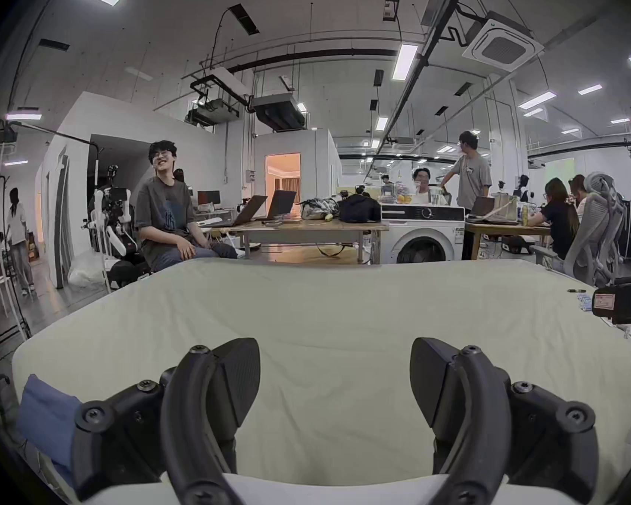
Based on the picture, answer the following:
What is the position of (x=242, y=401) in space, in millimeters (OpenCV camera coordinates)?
(-41, 81, 93)

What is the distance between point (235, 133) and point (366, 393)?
6.570 m

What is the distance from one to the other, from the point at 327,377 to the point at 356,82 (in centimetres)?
803.0

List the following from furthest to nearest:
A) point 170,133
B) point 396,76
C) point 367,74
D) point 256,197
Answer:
point 367,74, point 170,133, point 396,76, point 256,197

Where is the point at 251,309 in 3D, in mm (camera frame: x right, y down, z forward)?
(-176, 155, 552)

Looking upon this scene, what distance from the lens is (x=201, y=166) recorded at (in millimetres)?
4762

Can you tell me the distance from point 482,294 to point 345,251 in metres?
1.265

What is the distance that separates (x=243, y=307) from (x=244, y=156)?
6007 millimetres

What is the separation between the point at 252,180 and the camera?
19.695 feet

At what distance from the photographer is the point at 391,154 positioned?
764.8 centimetres

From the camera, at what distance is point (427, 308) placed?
0.510 m

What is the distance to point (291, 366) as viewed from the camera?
0.343m

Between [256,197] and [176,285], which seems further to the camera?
[256,197]

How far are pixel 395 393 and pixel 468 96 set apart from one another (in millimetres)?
9257

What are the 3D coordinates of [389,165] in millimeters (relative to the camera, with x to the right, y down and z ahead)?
(2924, -3461, 7617)

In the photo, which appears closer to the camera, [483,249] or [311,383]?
[311,383]

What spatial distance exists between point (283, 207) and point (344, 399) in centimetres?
138.2

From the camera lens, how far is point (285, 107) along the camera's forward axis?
14.163 ft

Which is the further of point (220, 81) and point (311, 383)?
point (220, 81)

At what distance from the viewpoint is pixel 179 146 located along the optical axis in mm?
3958

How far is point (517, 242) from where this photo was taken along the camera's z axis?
267.8 cm

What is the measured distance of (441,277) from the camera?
73.0 cm

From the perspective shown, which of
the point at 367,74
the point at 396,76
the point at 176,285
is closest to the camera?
the point at 176,285
